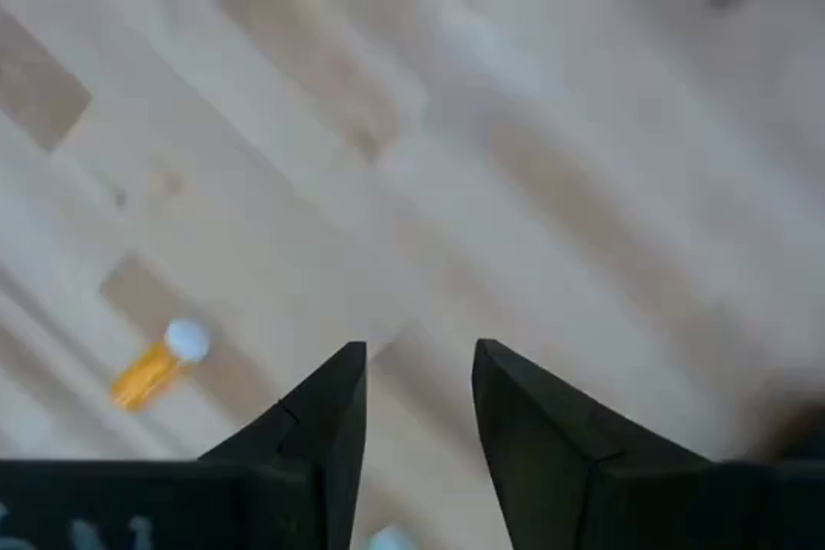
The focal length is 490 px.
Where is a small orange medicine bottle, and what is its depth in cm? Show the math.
Position in the image: (179, 350)
Endpoints: (124, 407), (201, 326)
Size in pixels = √((201 - 124)² + (407 - 326)²) = 112 px
Physical size ≈ 6.6 cm
Distance = focal length × physical size / size in pixels = 490 × 6.6 / 112 = 28.9 cm
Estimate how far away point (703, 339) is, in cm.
28.1
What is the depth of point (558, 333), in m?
0.288
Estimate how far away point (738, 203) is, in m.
0.269
